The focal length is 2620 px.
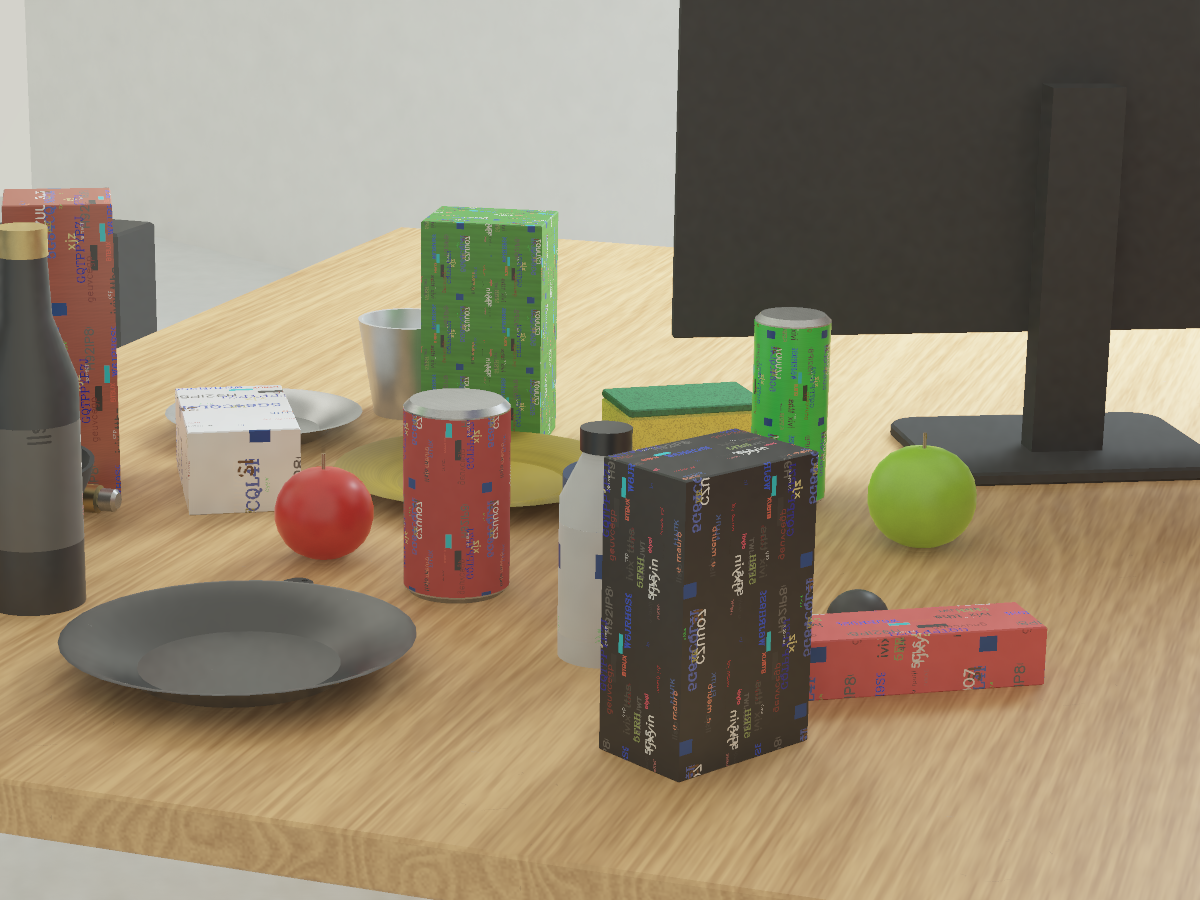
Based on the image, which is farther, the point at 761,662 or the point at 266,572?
the point at 266,572

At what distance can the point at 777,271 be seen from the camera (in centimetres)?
190.3

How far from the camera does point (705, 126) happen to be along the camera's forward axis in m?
1.867

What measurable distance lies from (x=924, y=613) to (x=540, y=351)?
53.3cm

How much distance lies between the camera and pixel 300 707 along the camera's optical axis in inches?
56.15

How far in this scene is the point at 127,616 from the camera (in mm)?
1522

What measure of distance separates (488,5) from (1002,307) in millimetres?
3560

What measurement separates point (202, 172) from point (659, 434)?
438.6 cm

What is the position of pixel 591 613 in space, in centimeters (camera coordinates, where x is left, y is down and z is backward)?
(0.5, 9.3, -148.7)

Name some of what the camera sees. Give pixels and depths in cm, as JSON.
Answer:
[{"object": "box", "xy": [235, 447], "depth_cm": 177.4}]

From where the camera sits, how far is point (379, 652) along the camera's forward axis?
4.837 ft

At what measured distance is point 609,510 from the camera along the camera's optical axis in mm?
1336

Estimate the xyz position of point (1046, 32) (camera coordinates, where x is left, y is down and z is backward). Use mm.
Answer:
(-323, -302, -1889)

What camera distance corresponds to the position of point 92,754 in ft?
4.444

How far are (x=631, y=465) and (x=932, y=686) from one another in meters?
0.257

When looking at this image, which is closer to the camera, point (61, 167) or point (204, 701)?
point (204, 701)

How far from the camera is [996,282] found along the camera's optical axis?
193.2cm

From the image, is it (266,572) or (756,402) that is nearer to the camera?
(266,572)
